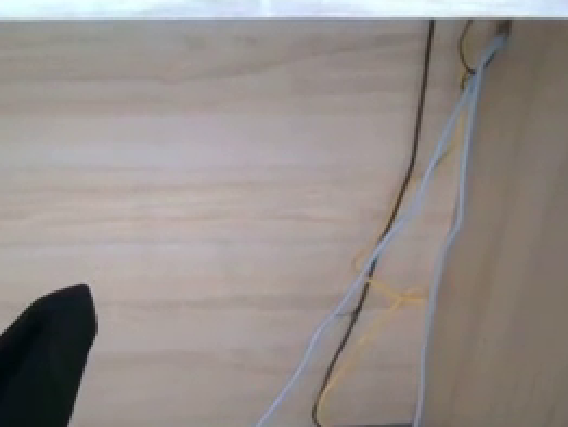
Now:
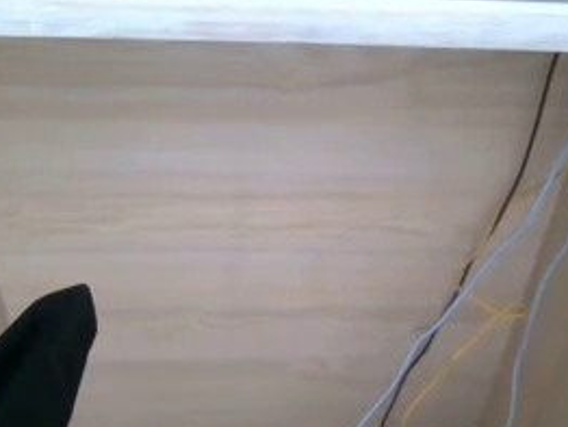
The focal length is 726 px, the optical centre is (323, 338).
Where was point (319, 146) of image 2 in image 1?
[209, 136]
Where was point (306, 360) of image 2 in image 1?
[230, 351]
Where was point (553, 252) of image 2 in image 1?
[455, 237]
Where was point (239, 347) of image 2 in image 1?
[162, 339]
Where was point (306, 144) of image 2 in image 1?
[195, 135]
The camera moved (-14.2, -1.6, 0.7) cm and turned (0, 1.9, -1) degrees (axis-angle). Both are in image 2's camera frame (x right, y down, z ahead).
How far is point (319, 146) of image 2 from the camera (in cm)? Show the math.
Same point in image 1: (209, 136)
Lens distortion: small
Without the rotation = (209, 136) rotated by (0, -1.9, 1) degrees = (188, 133)
Shift in x = 188 - 319 = -131 px
Pixels from centre = 188 - 323 = -135 px
Depth = (focal length * move right - pixels from centre * move ahead) / shift = (726 * (-14.2) - (-135) * 0.7) / (-131) = (-10309.2 - (-94.5)) / (-131) = -10214.7 / (-131) = 78.0 cm
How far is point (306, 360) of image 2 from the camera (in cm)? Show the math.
Same point in image 1: (230, 351)
Lens distortion: small
Without the rotation = (230, 351) rotated by (0, -1.9, 1) degrees = (205, 349)
Shift in x = 205 - 306 = -101 px
Pixels from centre = 205 - 323 = -118 px
Depth = (focal length * move right - pixels from centre * move ahead) / shift = (726 * (-14.2) - (-118) * 0.7) / (-101) = (-10309.2 - (-82.6)) / (-101) = -10226.6 / (-101) = 101.3 cm
